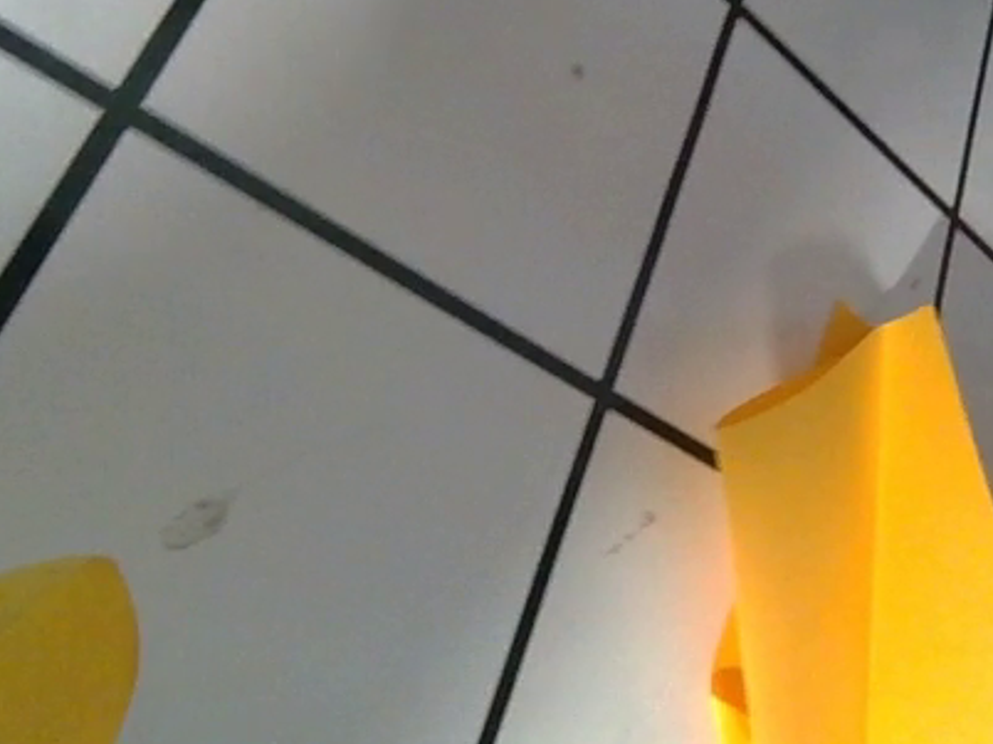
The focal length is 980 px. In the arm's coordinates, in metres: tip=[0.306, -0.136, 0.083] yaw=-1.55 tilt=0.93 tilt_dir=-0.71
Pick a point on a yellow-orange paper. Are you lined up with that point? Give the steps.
Yellow-orange paper: at (890, 703)
Spot straight below the gripper: (287, 541)
Offset right in the picture ≈ 0.137 m
Offset up in the picture ≈ -0.044 m
Picture right, in the arm's axes = (cos(yaw), sin(yaw)) = (cos(-1.55), sin(-1.55)) = (0.021, -1.000)
Picture up, in the arm's axes = (-sin(yaw), cos(yaw)) = (1.000, 0.021)
Move = offset right · picture right + offset up · picture up = 0.137 · (0.021, -1.000) + (-0.044) · (1.000, 0.021) = (-0.041, -0.138) m
Goal = tip + move = (0.306, -0.136) + (-0.041, -0.138) = (0.265, -0.274) m
Distance to move = √((-0.041)² + (-0.138)²) = 0.144 m
Lined up (within 0.02 m)? 0.144 ≥ 0.02, so no
